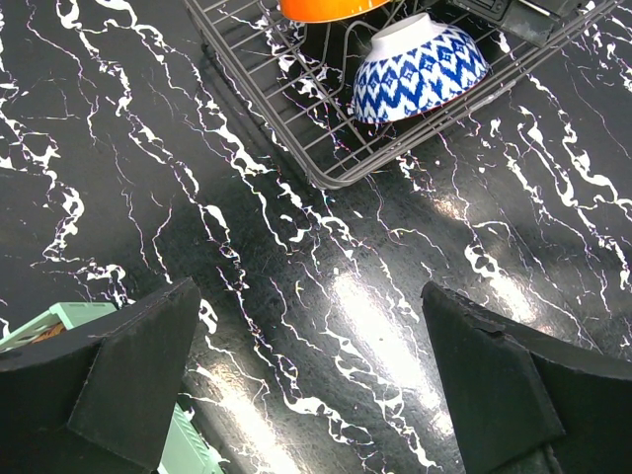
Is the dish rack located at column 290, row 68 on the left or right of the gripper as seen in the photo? Left
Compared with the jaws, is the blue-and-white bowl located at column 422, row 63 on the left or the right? Right
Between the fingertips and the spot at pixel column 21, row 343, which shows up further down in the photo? The spot at pixel column 21, row 343
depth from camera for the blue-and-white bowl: 11.3 in
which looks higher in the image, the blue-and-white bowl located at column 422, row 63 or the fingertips The blue-and-white bowl located at column 422, row 63
